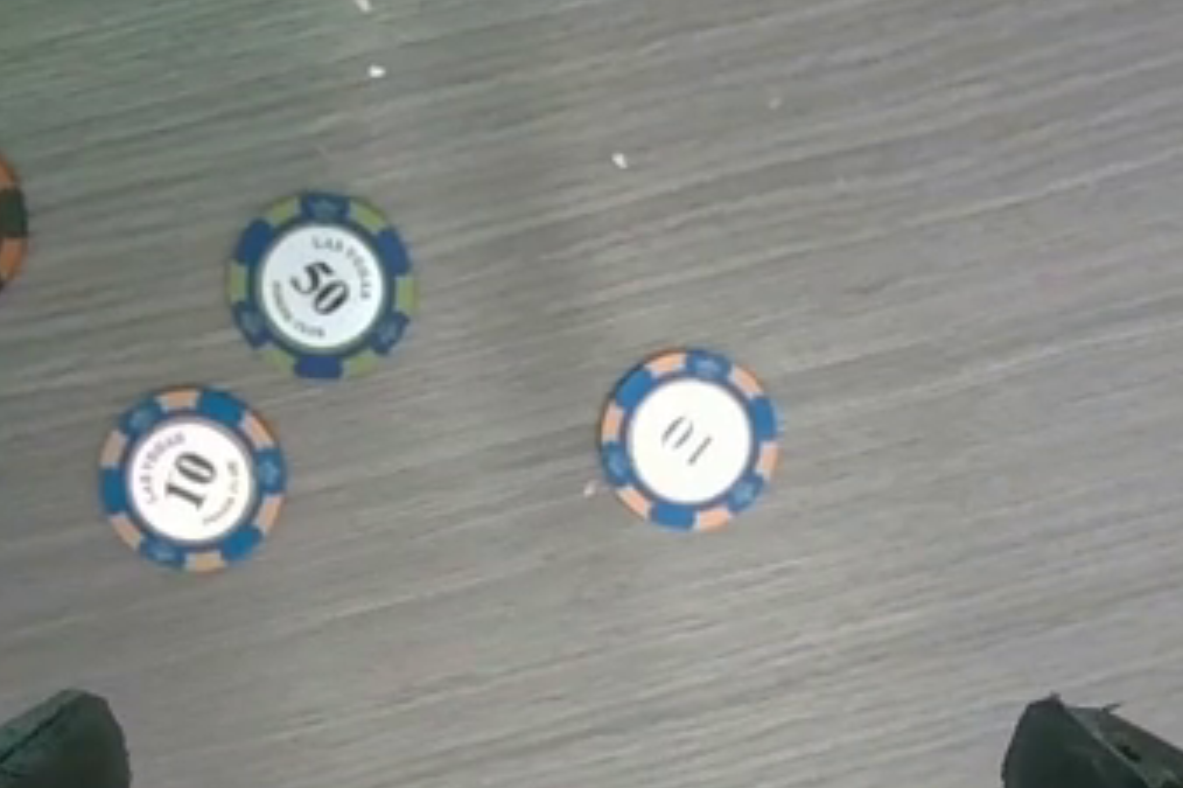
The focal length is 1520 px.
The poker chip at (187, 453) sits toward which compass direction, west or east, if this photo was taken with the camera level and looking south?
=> east
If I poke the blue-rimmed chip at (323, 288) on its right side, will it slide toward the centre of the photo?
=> no
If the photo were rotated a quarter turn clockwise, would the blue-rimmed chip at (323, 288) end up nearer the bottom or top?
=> top
